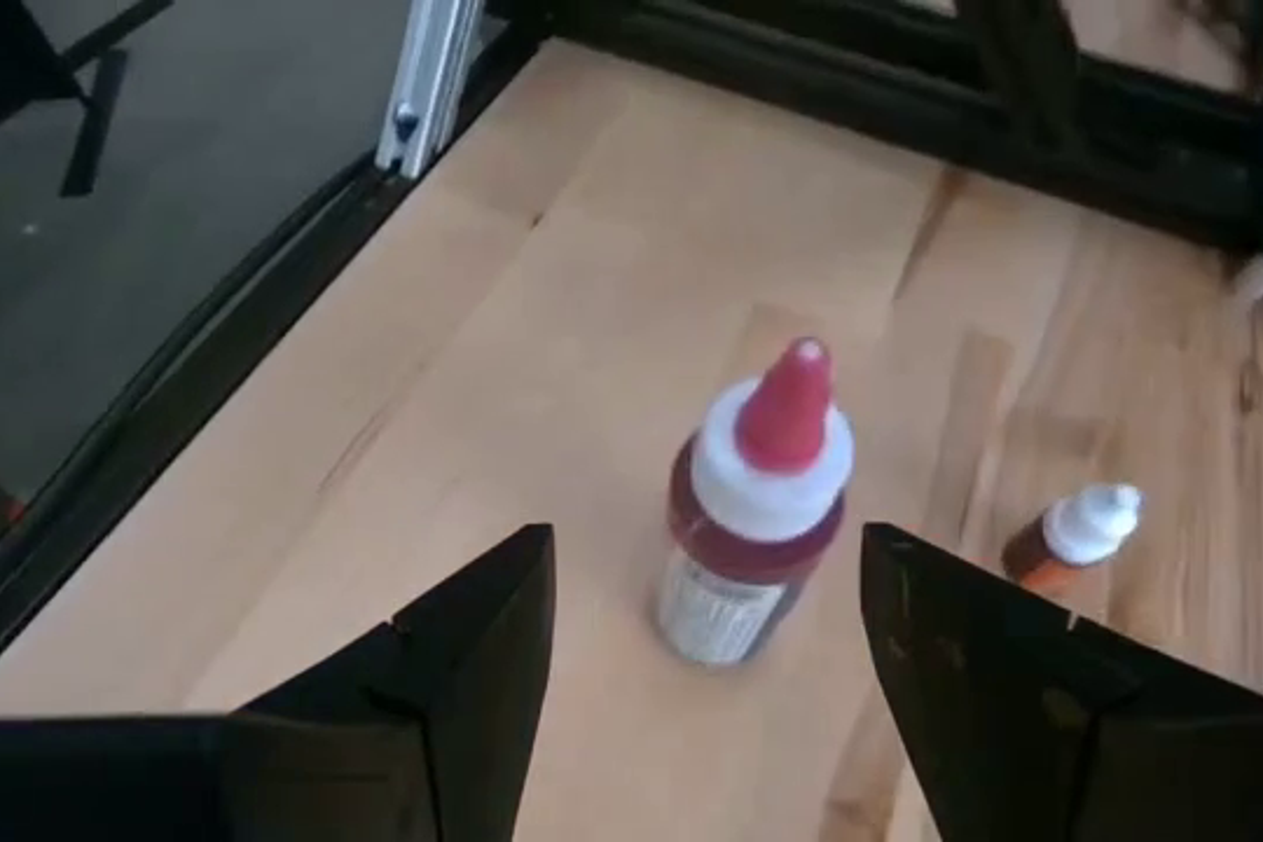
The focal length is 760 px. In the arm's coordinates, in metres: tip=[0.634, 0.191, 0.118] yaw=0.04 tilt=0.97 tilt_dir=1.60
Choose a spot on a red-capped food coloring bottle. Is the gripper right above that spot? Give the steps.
Red-capped food coloring bottle: pixel (754, 527)
Going straight down, the gripper lands at: (673, 735)
Gap right in the image ≈ 0.010 m
Gap up in the image ≈ 0.015 m
Image right, in the arm's axes = (cos(yaw), sin(yaw)) = (cos(0.04), sin(0.04)) = (0.999, 0.040)
Image up, in the arm's axes = (-sin(yaw), cos(yaw)) = (-0.040, 0.999)
Move = gap right × image right + gap up × image up = 0.010 × (0.999, 0.040) + 0.015 × (-0.040, 0.999) = (0.009, 0.015) m
Target = tip + move = (0.634, 0.191) + (0.009, 0.015) = (0.643, 0.206) m
Length of the move = √(0.009² + 0.015²) = 0.017 m
Lined up (within 0.02 m)? 0.017 < 0.02, so yes
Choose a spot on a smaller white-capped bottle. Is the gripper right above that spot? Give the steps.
Smaller white-capped bottle: pixel (1065, 543)
Going straight down, the gripper lands at: (673, 735)
Gap right in the image ≈ 0.102 m
Gap up in the image ≈ 0.041 m
Image right, in the arm's axes = (cos(yaw), sin(yaw)) = (cos(0.04), sin(0.04)) = (0.999, 0.040)
Image up, in the arm's axes = (-sin(yaw), cos(yaw)) = (-0.040, 0.999)
Move = gap right × image right + gap up × image up = 0.102 × (0.999, 0.040) + 0.041 × (-0.040, 0.999) = (0.100, 0.045) m
Target = tip + move = (0.634, 0.191) + (0.100, 0.045) = (0.734, 0.236) m
Length of the move = √(0.100² + 0.045²) = 0.110 m
Lined up (within 0.02 m)? 0.110 ≥ 0.02, so no
